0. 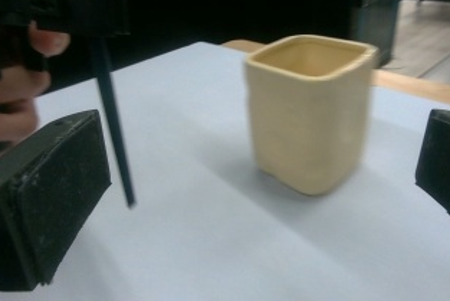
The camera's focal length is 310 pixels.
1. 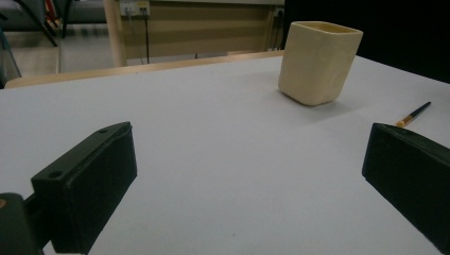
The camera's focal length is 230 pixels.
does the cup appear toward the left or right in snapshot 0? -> right
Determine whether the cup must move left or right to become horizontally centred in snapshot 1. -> left
